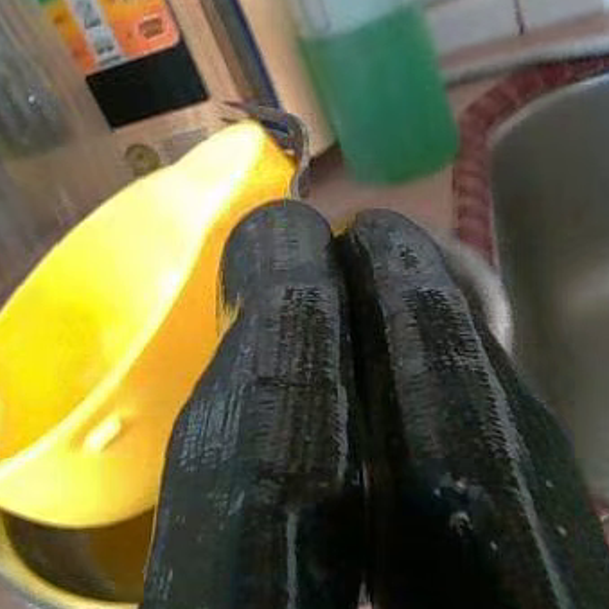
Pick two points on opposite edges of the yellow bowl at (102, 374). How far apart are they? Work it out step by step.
Physical span ≈ 11.3 cm
Edge pixels: (2, 507), (276, 147)
Span in pixels = √((276 - 2)² + (507 - 147)²) = 452 px
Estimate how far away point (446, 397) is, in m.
0.06
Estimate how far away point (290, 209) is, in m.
0.10
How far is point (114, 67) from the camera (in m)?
0.36
